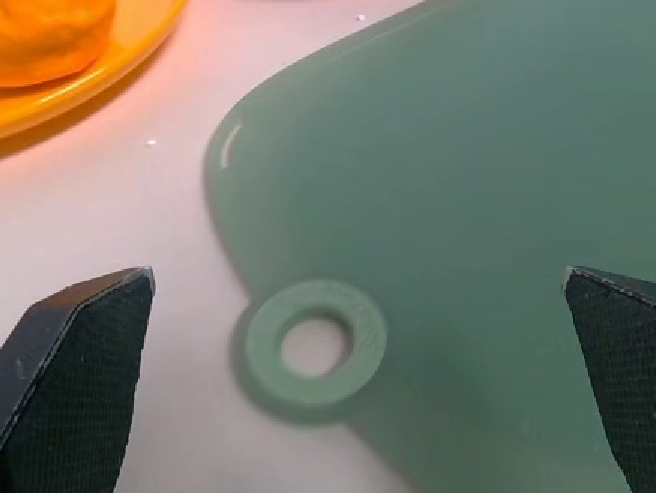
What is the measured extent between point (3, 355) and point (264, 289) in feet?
0.318

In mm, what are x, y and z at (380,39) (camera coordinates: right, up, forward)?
(21, 83, 236)

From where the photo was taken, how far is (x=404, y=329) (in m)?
0.151

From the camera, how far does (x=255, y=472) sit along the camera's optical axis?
133 millimetres

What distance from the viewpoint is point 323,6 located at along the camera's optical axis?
261mm

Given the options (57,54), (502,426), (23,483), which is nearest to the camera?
(23,483)

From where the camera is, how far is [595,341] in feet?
0.307

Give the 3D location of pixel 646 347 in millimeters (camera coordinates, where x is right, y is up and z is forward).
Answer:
(42, -13, 80)

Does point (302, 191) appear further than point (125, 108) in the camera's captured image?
No

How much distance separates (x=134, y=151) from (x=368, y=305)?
10.9 centimetres

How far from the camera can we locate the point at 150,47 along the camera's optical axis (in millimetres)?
225

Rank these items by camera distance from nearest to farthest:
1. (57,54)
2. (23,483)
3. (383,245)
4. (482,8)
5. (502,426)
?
(23,483) → (502,426) → (383,245) → (57,54) → (482,8)

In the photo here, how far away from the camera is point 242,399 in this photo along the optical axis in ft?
0.470

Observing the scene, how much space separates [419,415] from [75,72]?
0.596 ft

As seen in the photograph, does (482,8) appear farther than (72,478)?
Yes

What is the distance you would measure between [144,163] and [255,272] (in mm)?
69

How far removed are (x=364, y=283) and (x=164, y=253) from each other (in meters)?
0.061

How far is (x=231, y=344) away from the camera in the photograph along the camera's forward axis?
153 mm

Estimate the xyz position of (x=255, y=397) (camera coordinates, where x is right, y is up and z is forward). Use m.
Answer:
(-0.018, -0.036, 0.143)

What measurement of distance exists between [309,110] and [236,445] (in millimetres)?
121

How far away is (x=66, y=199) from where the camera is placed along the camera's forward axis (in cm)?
19.6

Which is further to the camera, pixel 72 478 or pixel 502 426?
pixel 502 426

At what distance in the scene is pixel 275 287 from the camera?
162 millimetres
